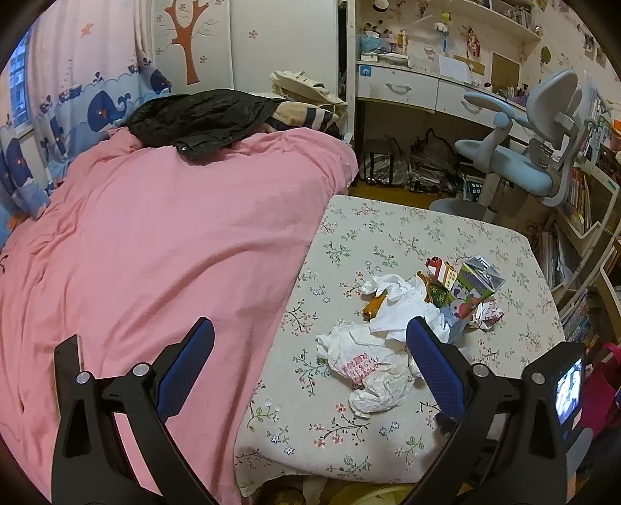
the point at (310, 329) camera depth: 0.287 m
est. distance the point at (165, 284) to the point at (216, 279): 0.065 m
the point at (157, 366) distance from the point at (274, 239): 0.306 m
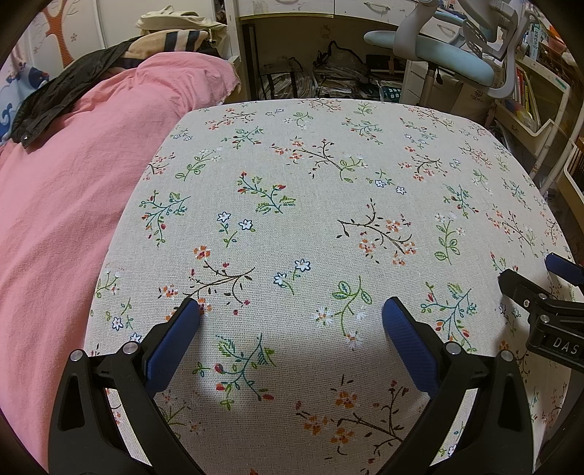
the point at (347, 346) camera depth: 0.102 m
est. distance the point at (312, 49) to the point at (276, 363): 1.640 m
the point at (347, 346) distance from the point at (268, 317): 0.043 m
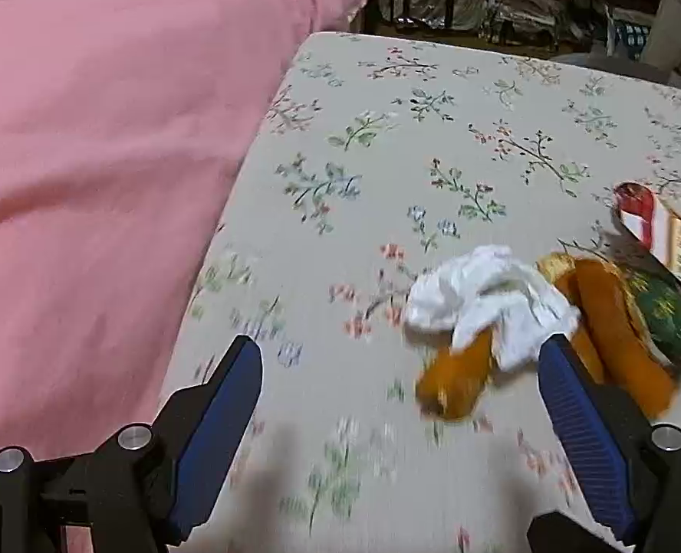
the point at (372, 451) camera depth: 0.166 m
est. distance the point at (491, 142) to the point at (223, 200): 0.167 m
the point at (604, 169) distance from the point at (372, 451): 0.232 m
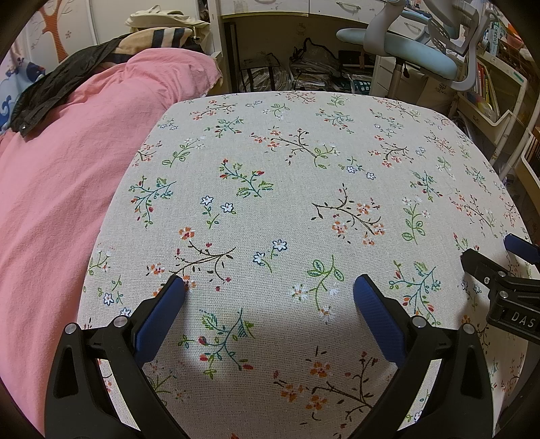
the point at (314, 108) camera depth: 0.232 m
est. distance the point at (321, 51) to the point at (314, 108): 1.389 m
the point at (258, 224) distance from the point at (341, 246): 0.056 m
